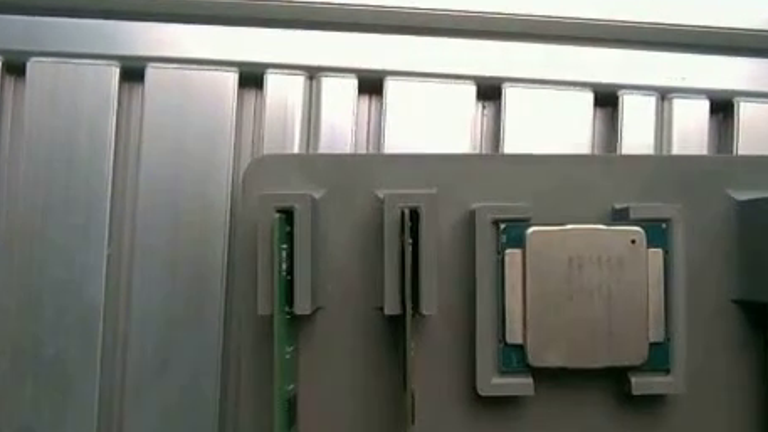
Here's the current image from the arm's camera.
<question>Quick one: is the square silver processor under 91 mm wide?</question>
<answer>yes</answer>
